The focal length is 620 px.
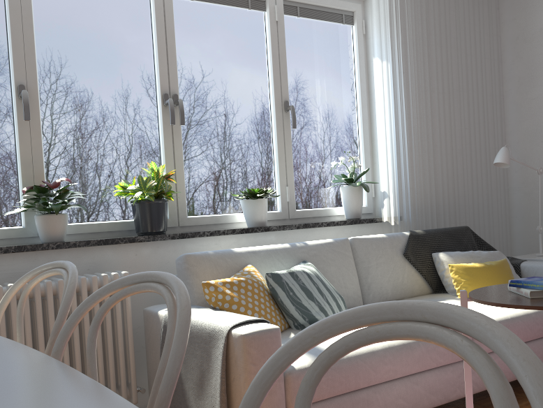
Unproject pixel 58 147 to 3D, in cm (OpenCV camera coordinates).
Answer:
(-109, -29, 321)

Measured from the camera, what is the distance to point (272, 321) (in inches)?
108

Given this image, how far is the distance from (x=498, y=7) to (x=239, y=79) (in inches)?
92.0

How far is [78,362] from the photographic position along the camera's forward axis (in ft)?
9.00

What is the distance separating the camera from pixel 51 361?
110cm

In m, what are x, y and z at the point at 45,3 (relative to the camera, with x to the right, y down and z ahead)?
(-1.15, -1.01, 3.22)

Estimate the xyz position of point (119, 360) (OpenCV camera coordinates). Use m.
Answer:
(-0.70, 0.72, 2.85)

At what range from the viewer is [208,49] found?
3.71 m

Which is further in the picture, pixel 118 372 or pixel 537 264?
pixel 537 264

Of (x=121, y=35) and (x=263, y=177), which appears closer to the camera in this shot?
(x=121, y=35)

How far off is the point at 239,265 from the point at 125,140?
0.98 meters

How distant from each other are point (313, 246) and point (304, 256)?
98 millimetres

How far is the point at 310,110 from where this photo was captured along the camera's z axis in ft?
13.5

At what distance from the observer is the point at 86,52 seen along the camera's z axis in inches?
131

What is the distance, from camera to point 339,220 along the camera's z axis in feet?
13.0

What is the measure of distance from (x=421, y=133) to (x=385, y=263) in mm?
1099

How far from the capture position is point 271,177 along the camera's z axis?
3.92 meters

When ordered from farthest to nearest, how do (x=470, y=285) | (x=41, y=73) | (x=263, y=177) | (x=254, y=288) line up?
(x=263, y=177)
(x=470, y=285)
(x=41, y=73)
(x=254, y=288)

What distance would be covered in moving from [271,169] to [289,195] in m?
0.20

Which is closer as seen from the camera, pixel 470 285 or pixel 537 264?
pixel 470 285

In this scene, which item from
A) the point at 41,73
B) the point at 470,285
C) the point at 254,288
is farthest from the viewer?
the point at 470,285

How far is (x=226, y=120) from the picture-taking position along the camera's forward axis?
3.76 meters

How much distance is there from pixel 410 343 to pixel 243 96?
6.27 ft
